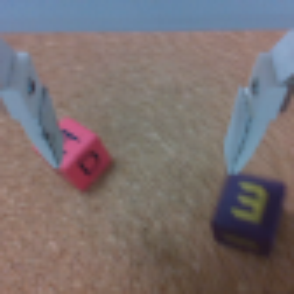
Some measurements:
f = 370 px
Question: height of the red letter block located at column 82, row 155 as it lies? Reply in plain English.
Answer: The red letter block located at column 82, row 155 stands 3.5 centimeters high.

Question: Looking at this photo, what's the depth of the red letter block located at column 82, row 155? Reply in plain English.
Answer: Relative to the camera, the red letter block located at column 82, row 155 sits at a depth of 26.1 centimeters.

